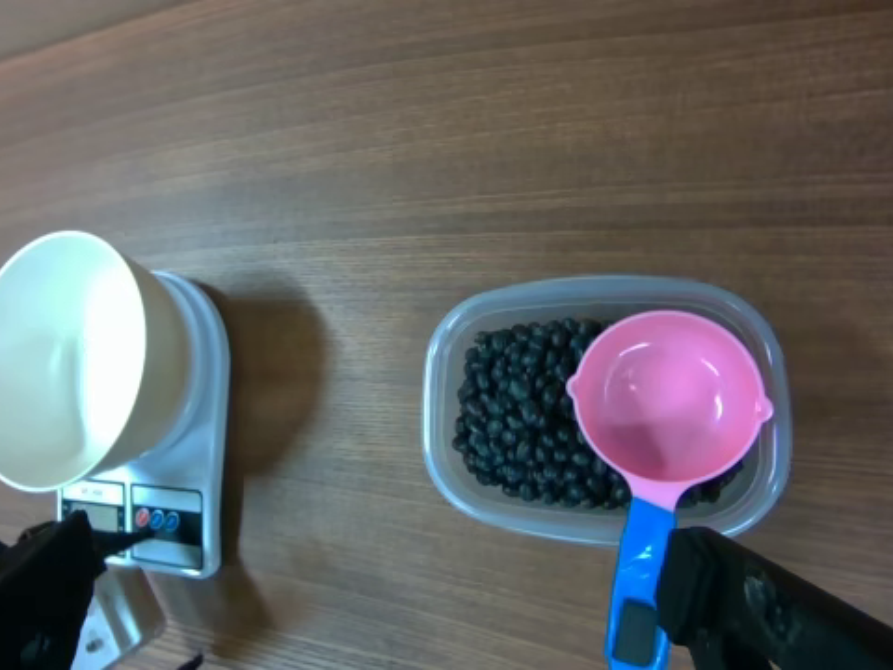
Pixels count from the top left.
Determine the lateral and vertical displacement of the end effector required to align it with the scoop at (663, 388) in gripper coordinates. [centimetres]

Right: 12.7 centimetres and down: 6.7 centimetres

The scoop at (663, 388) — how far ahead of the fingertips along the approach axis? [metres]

Roughly 0.172 metres

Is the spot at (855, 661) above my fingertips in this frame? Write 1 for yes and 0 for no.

0

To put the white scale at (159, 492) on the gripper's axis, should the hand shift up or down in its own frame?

Down

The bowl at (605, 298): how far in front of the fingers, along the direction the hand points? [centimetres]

Roughly 19.7 centimetres

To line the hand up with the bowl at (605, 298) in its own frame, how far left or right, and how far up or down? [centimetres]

Right: 10.3 centimetres and down: 3.3 centimetres

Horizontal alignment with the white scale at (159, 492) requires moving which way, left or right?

Left

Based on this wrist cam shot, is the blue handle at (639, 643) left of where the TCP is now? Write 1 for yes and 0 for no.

0

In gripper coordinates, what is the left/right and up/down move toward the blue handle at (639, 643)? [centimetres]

Right: 10.5 centimetres and down: 15.1 centimetres

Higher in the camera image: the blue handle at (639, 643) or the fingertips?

The fingertips

